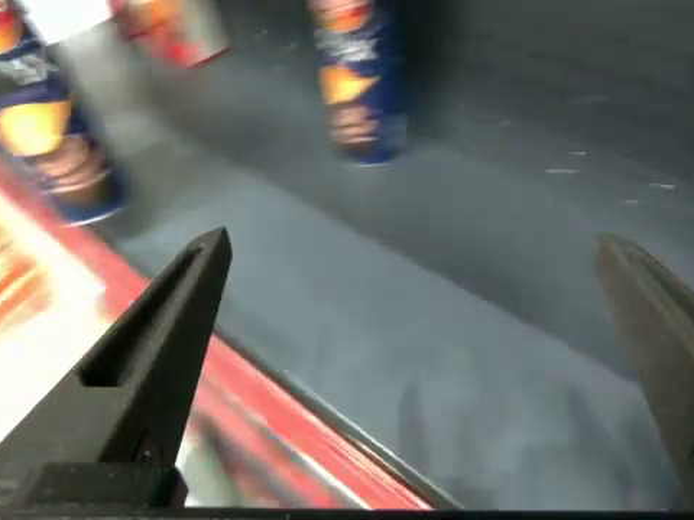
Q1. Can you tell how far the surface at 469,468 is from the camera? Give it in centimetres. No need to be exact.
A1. 28 cm.

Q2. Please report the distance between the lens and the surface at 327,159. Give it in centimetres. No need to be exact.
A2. 47 cm.

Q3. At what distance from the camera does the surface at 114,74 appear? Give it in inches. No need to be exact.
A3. 23 in.

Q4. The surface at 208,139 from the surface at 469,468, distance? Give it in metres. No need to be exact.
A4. 0.40 m.

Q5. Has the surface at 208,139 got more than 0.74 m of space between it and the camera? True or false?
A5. False.

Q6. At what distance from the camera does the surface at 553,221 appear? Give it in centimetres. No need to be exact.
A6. 40 cm.

